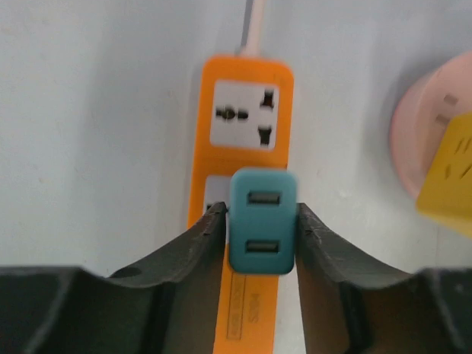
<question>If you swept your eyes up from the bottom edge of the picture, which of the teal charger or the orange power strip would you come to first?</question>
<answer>the teal charger</answer>
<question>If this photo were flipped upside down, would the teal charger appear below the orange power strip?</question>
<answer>no</answer>
